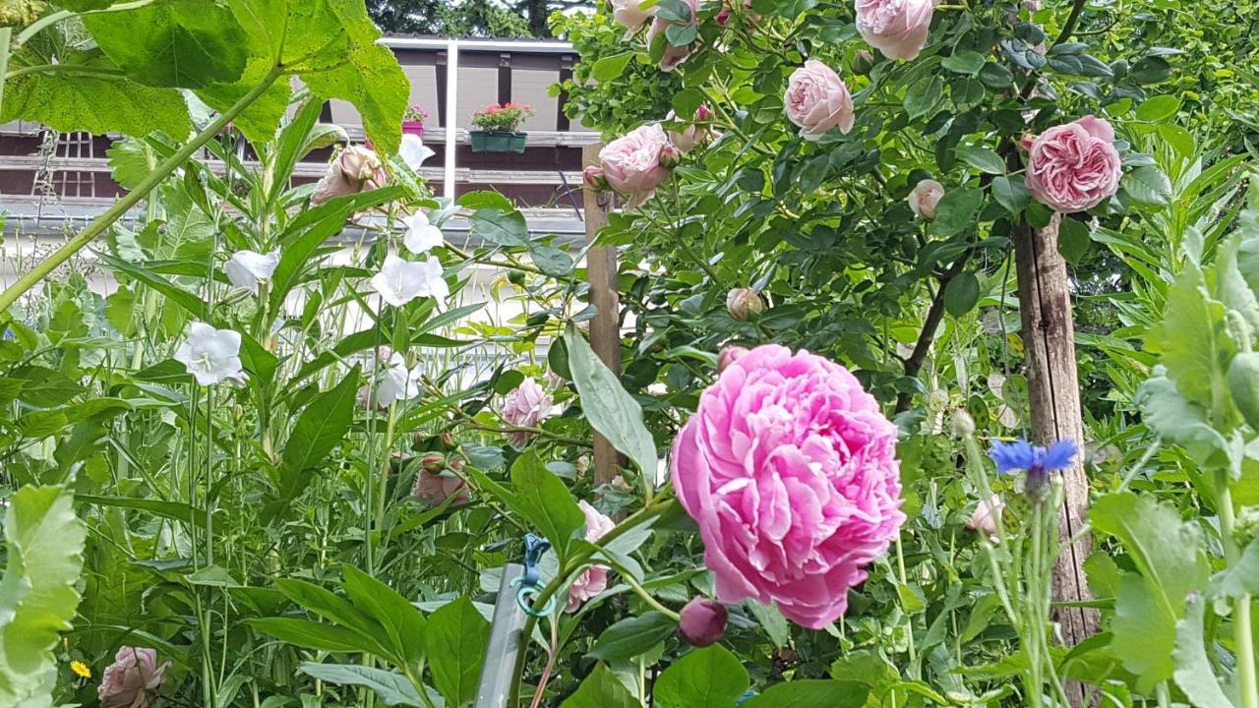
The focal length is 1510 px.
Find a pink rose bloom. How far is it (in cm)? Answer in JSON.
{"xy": [790, 483], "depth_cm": 76.6}
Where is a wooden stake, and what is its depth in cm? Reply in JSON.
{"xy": [1056, 404], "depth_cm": 155.3}
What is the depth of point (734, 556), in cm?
75.8
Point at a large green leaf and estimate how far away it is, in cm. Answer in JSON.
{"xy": [610, 406], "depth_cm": 82.4}
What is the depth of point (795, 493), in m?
0.766
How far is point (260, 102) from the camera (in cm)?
119.9
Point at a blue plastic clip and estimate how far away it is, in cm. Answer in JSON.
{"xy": [533, 577], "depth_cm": 89.1}
